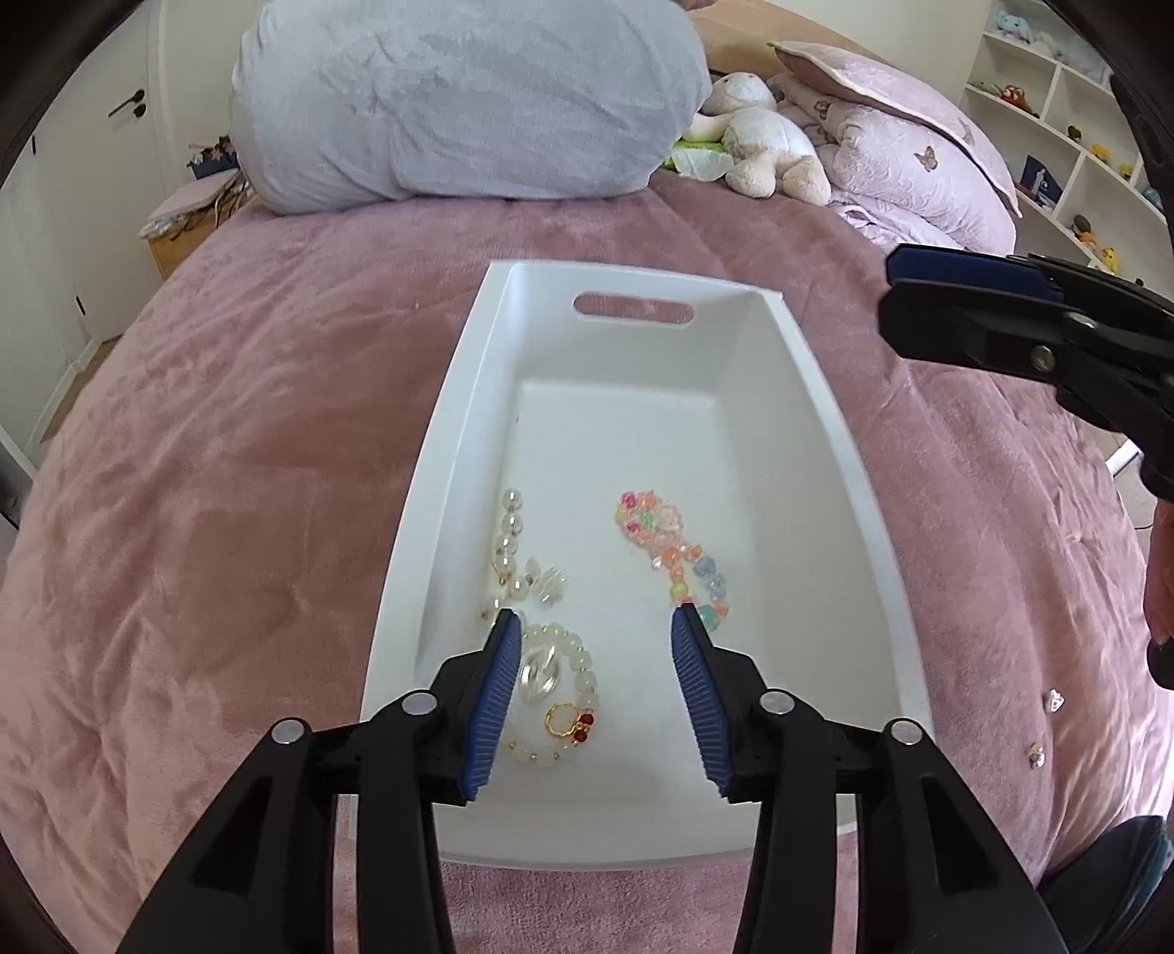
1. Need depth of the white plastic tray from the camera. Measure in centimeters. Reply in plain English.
Around 31.8 cm.
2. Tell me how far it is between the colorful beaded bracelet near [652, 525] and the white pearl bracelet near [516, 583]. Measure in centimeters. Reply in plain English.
That's roughly 8.5 cm.
